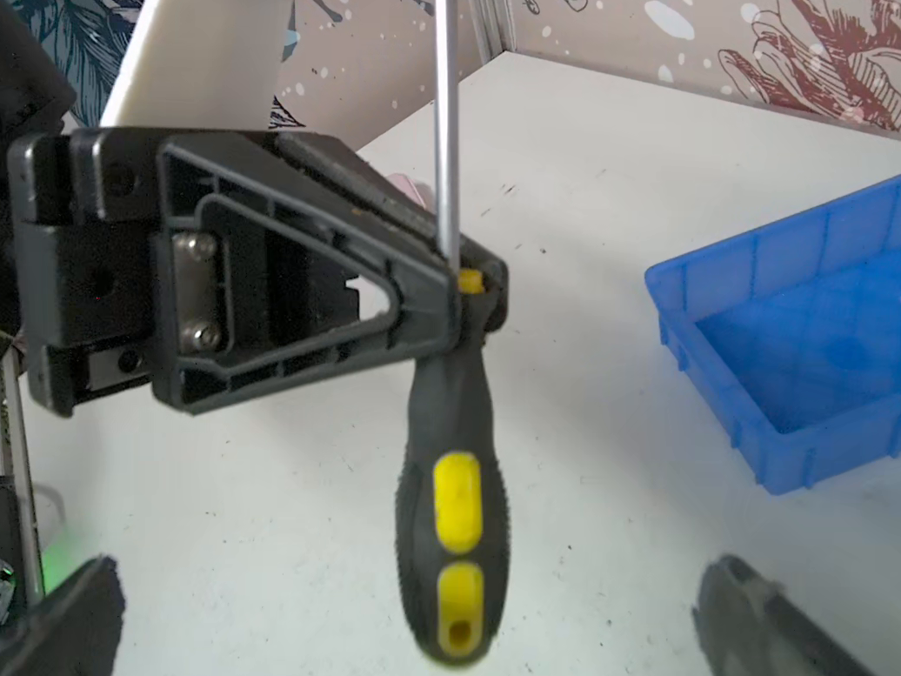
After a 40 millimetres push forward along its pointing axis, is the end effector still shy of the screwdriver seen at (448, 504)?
no
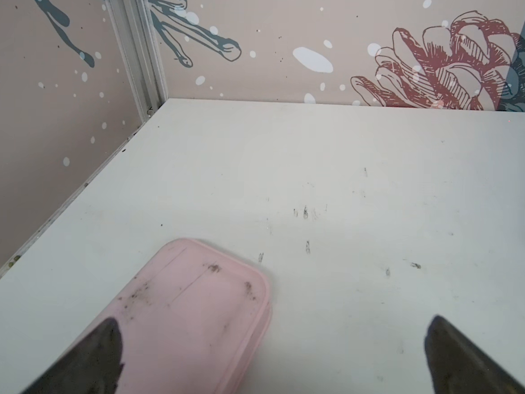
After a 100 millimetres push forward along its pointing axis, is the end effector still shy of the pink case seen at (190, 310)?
no
